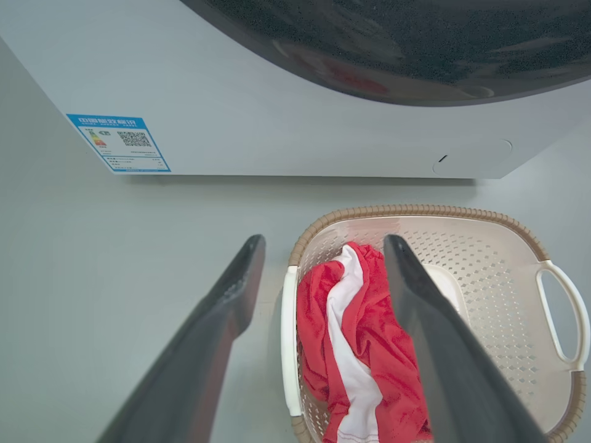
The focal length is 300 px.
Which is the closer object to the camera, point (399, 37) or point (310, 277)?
point (399, 37)

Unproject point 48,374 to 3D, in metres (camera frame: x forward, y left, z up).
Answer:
(0.339, 0.280, -0.174)

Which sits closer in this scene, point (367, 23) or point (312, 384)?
point (367, 23)

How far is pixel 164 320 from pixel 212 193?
0.192m

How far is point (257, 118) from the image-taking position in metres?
0.333

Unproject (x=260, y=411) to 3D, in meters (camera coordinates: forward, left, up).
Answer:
(0.351, 0.042, -0.231)

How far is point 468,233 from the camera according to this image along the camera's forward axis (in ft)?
1.137

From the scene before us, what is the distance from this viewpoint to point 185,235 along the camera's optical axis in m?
0.433

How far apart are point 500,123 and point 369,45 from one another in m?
0.251

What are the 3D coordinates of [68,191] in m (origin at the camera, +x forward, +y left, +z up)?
(0.428, 0.311, 0.041)

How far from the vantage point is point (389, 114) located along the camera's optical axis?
334 mm

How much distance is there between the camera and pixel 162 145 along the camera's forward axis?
1.203 feet

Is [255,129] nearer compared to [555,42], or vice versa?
[555,42]

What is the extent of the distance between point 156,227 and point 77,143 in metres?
0.180

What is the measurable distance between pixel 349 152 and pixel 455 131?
139 millimetres

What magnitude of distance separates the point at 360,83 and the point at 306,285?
0.679 feet

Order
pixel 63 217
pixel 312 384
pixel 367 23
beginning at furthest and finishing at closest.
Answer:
pixel 63 217, pixel 312 384, pixel 367 23

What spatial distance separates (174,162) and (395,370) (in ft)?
1.173

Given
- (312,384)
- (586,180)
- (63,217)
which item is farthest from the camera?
(586,180)

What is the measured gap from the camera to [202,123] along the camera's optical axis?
33.4cm

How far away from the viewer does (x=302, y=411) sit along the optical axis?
23.9 cm

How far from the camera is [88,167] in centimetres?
44.7

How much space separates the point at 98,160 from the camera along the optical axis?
0.454 m
